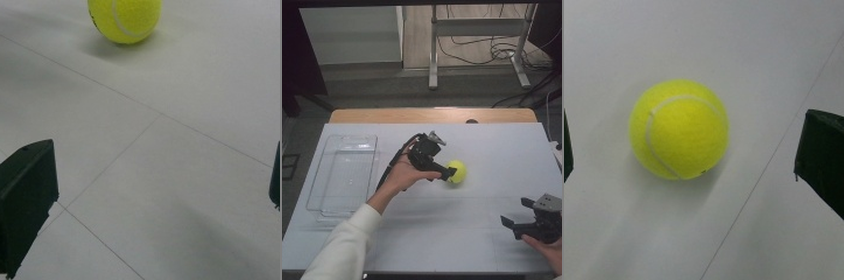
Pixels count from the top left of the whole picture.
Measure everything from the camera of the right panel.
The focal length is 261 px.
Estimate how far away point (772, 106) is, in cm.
23.1
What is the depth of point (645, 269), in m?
0.17
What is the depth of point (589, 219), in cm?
18.0
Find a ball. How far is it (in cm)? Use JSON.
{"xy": [679, 129], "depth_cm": 14.5}
